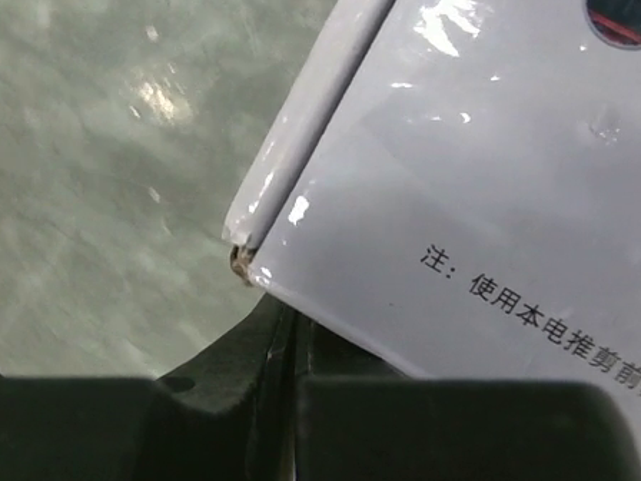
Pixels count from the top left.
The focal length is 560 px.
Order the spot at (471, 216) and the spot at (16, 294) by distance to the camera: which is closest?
The spot at (471, 216)
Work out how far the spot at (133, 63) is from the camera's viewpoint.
6.1 inches
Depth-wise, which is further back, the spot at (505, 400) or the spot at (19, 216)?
The spot at (19, 216)
